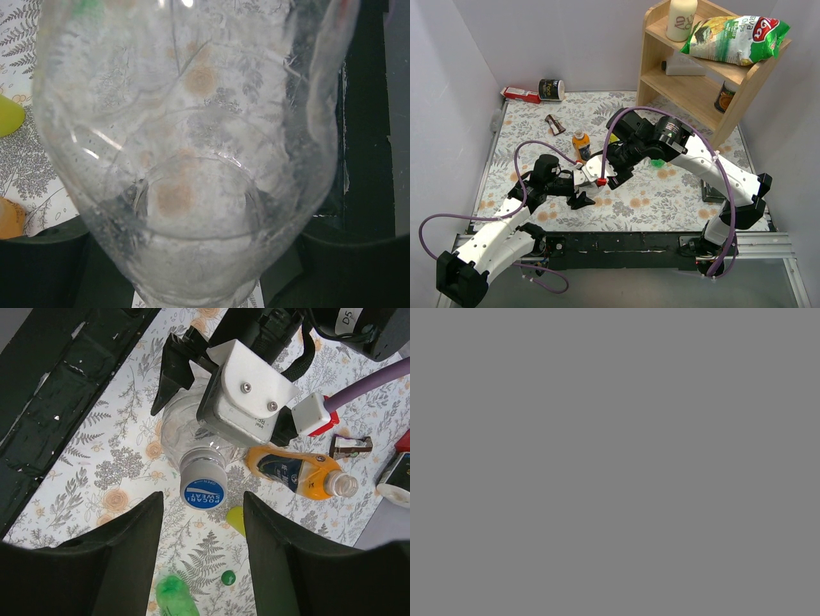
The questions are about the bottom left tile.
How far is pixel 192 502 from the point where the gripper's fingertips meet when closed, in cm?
1.2

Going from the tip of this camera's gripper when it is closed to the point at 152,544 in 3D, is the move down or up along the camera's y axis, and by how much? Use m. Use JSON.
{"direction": "down", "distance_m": 0.018}

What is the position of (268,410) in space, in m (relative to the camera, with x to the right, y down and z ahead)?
(0.035, -0.031, 0.141)

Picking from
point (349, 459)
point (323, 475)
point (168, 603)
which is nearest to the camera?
point (323, 475)

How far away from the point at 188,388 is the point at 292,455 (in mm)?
249

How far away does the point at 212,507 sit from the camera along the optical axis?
0.162 metres

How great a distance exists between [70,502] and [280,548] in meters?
0.401

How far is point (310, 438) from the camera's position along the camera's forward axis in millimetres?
543

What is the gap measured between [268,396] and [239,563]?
472mm

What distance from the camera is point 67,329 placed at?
1.150 ft

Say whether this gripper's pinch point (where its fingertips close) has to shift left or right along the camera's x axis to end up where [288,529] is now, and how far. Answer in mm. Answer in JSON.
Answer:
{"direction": "right", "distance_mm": 31}

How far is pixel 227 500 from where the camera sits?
49.8 cm

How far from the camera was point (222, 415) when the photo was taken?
5.23 inches

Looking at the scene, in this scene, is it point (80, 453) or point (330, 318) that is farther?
point (80, 453)

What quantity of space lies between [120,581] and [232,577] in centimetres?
50.0

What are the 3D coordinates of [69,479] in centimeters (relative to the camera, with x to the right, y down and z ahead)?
(-21.1, 2.3, 38.9)

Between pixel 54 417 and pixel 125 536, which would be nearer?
pixel 125 536

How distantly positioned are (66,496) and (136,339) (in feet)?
0.879

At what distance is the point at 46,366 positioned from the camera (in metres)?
0.350

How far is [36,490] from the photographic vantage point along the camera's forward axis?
37.7cm

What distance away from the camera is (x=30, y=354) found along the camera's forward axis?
13.39 inches

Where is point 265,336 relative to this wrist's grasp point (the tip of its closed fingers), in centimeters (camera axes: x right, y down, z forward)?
(4.7, -11.6, 4.0)

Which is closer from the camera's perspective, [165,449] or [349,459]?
[165,449]

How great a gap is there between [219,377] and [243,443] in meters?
0.041

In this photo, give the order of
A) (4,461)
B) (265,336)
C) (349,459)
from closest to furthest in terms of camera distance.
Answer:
(265,336) < (4,461) < (349,459)

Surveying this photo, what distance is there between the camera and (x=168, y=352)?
0.196 meters

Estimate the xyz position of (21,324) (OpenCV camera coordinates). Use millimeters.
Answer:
(-244, -186, 331)
